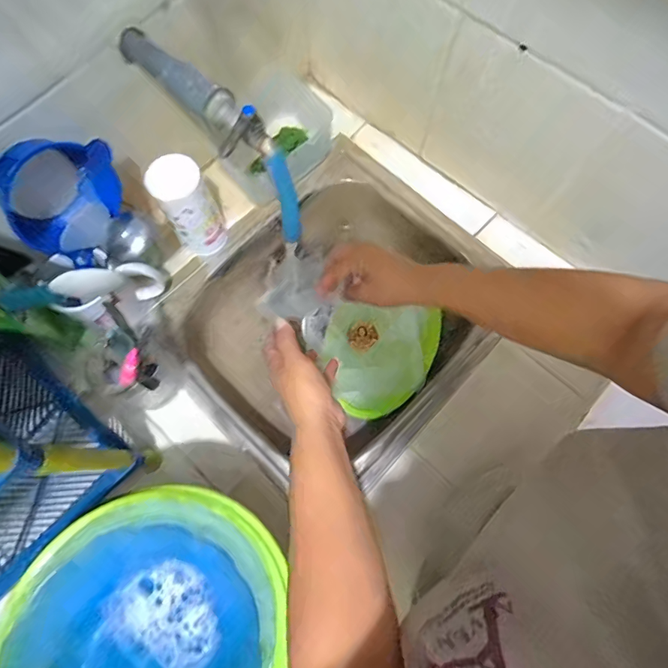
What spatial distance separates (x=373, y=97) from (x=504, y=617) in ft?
2.108

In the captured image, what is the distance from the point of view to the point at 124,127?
0.515 metres

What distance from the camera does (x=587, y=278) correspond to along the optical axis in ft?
1.207

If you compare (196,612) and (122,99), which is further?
(122,99)

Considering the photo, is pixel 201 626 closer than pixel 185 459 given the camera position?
Yes

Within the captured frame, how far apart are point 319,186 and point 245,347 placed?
28.6 cm

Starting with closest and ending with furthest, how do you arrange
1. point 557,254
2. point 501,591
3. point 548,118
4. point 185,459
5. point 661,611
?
1. point 661,611
2. point 501,591
3. point 548,118
4. point 185,459
5. point 557,254

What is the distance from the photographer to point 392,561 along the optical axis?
492 mm

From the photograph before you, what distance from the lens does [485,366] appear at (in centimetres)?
56.1

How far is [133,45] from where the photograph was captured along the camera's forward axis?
1.415 feet

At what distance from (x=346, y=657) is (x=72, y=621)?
215 millimetres

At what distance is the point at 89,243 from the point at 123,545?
0.327 metres

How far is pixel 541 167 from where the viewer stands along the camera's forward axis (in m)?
0.522

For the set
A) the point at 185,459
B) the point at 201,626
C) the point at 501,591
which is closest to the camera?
the point at 501,591

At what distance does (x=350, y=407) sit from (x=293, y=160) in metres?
0.391

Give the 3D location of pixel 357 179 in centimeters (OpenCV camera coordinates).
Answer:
(3.6, -23.9, 65.0)

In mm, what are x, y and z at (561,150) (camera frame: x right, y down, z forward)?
(261, -211, 484)

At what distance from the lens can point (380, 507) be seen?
511mm

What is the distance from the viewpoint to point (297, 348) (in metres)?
0.414

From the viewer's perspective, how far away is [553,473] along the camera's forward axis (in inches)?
12.92

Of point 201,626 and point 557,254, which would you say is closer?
point 201,626

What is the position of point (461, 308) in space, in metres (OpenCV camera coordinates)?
(0.133, -0.026, 0.437)

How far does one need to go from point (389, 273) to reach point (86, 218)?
1.147 feet
